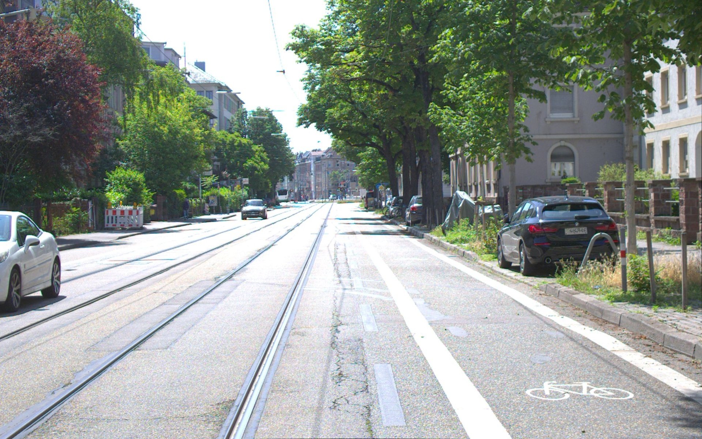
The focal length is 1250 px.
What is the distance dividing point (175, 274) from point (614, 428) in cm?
1580

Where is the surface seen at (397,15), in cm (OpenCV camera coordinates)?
(199, -808, 5096)

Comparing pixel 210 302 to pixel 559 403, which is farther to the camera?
pixel 210 302

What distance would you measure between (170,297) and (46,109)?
29.8 m

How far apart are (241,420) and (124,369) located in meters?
2.58

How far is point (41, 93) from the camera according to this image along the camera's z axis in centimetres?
4570

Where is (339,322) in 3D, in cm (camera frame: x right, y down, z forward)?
(-10, 121, 1422)

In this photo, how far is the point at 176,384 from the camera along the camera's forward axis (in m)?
9.71

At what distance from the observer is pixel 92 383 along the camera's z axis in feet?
32.1

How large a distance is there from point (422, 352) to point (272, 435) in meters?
4.00

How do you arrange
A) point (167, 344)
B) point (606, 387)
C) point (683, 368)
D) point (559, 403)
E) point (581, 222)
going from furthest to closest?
1. point (581, 222)
2. point (167, 344)
3. point (683, 368)
4. point (606, 387)
5. point (559, 403)

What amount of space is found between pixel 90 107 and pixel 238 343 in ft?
121

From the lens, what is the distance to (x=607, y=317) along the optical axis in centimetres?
1490

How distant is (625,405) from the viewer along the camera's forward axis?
8.67 metres

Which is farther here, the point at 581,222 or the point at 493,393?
the point at 581,222

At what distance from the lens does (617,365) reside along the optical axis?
1054 centimetres

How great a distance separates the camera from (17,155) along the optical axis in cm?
4863

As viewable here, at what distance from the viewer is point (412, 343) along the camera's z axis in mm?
12028

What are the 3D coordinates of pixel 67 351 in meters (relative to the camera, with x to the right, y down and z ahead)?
(-2.67, 1.28, 11.90)

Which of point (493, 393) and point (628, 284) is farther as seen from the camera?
point (628, 284)

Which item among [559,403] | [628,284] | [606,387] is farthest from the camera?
[628,284]

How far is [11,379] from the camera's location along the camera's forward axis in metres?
10.0

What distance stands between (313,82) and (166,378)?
63758 mm
